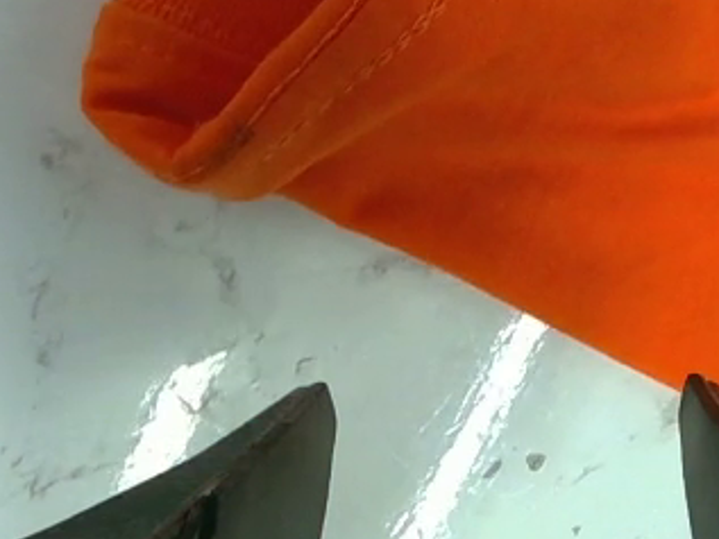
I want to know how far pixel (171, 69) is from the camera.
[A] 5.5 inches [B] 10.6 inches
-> A
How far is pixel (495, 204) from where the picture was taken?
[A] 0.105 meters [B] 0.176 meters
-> B
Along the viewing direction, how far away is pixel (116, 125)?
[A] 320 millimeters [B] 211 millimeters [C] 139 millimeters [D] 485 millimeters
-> C
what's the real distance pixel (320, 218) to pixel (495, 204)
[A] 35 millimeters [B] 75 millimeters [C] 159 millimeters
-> A
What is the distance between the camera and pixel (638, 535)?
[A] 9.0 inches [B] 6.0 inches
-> A
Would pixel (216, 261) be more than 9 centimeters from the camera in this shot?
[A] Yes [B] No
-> A
